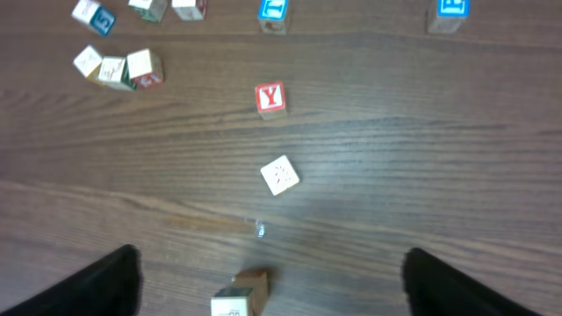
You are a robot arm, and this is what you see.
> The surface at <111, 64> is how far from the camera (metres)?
0.34 m
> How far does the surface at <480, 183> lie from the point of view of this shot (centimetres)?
29 cm
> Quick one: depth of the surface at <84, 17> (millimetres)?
356 mm
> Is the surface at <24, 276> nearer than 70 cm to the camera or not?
yes
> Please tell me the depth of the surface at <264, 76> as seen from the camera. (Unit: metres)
0.34 m
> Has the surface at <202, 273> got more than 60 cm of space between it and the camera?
no
